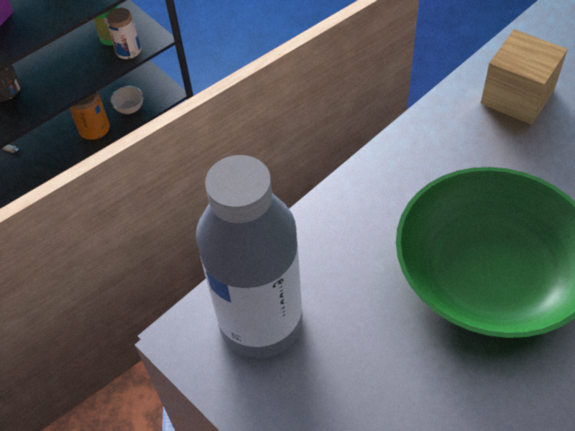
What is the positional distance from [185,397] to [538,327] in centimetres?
20.2

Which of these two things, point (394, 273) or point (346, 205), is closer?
point (394, 273)

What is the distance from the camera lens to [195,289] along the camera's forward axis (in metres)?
0.483

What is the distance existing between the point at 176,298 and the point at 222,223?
1.093m

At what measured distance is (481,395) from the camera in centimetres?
43.4

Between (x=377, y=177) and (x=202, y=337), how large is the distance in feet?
0.531

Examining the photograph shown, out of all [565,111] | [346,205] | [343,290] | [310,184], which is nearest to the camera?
[343,290]

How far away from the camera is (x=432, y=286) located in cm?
46.5

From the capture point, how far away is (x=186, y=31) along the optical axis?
2.463 m

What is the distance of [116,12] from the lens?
5.829ft

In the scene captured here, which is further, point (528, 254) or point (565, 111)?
point (565, 111)

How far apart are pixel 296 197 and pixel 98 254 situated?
16.76 inches

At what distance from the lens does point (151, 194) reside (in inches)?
46.90

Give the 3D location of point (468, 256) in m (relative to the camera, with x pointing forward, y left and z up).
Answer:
(0.482, -0.112, -0.025)

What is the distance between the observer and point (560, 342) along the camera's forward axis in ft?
1.477

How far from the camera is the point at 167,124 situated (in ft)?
3.654

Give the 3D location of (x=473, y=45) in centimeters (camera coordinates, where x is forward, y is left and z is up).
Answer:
(236.3, -56.2, 51.4)

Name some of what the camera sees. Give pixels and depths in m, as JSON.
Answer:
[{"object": "bottle", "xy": [250, 258], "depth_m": 0.373}]
